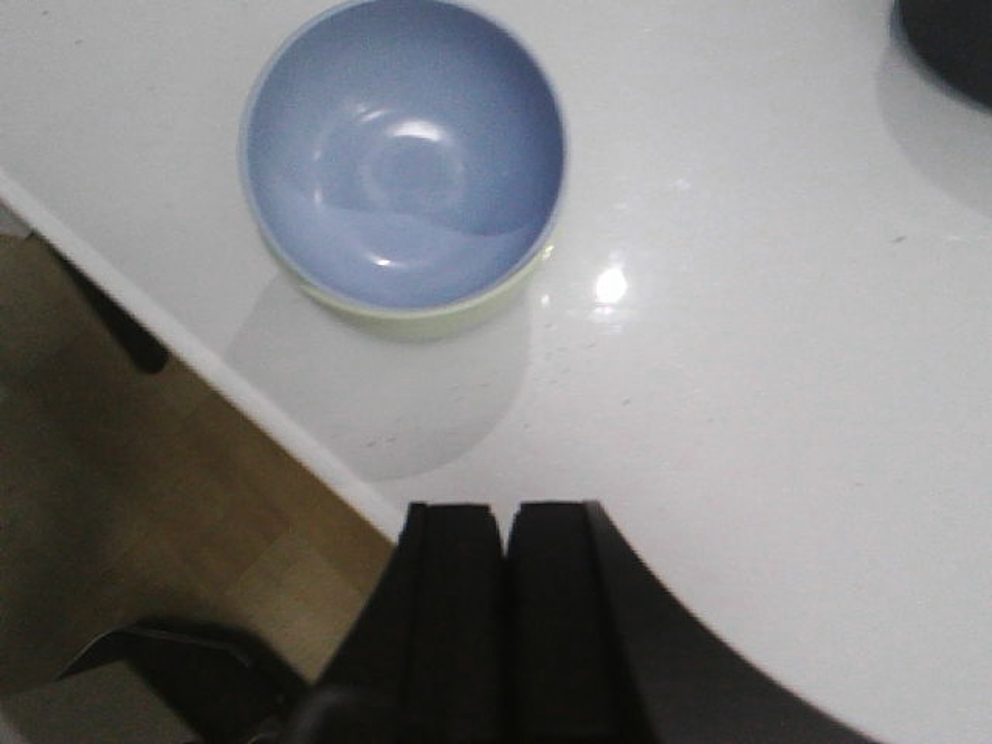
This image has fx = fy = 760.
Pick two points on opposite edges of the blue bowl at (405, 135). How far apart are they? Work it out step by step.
Actual size ≈ 13.2 cm
Edge pixels: (242, 158), (563, 158)
Apparent size = 563 - 242 = 321 px
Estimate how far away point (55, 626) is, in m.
1.000
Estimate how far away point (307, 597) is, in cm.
102.3
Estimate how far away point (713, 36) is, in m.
0.457
